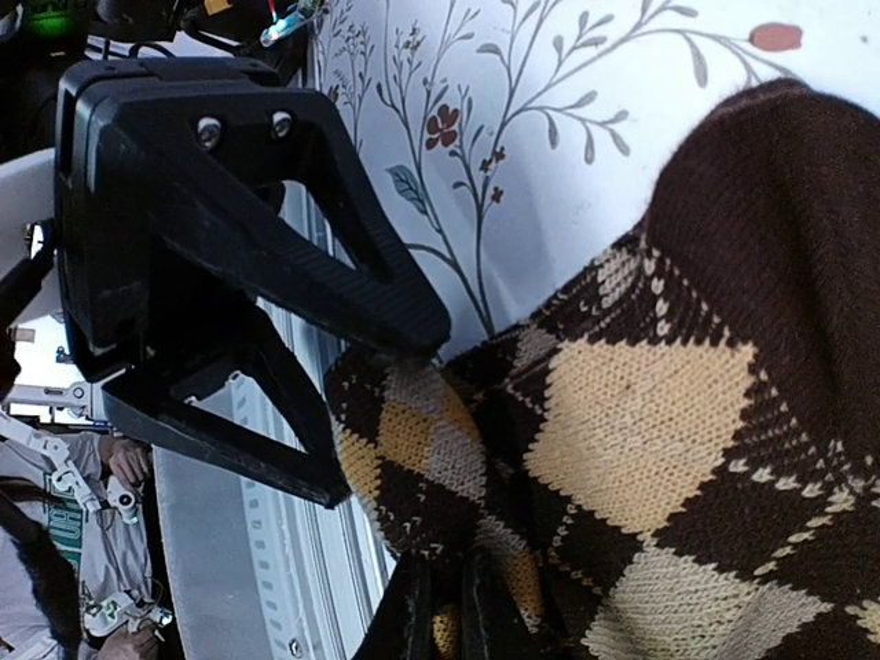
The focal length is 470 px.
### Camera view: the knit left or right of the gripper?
Right.

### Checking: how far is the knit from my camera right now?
6.3 centimetres.

